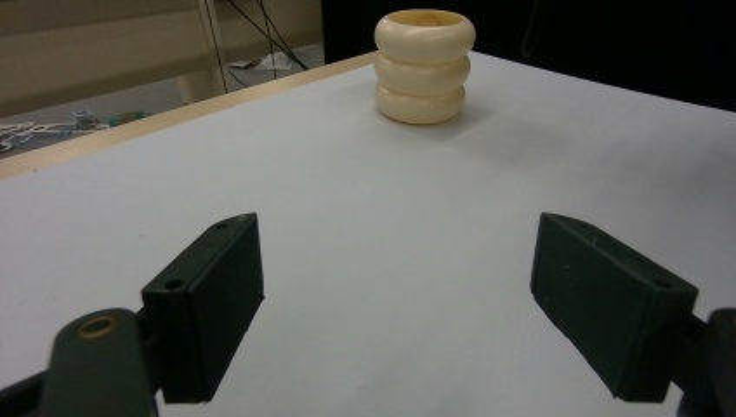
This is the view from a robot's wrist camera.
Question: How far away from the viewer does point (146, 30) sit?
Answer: Approx. 144.6 cm

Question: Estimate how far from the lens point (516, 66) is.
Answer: Approx. 57.6 cm

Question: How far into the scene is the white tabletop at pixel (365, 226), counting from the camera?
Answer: Approx. 28.4 cm

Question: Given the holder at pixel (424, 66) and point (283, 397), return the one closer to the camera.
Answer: Point (283, 397)

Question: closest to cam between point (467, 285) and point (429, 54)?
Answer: Point (467, 285)

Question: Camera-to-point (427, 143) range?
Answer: Approx. 38.4 cm

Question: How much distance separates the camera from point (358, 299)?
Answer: Approx. 23.1 cm

